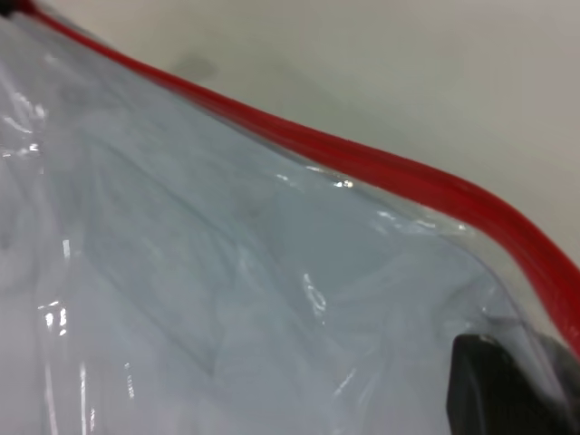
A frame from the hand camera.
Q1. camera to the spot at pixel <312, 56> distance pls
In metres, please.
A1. 0.323

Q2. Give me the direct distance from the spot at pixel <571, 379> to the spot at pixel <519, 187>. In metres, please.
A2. 0.168

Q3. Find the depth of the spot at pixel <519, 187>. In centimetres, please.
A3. 26.4

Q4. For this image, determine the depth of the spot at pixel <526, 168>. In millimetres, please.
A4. 267

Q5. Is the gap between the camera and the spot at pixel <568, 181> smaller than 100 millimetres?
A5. No.

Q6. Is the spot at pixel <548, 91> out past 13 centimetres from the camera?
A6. Yes.

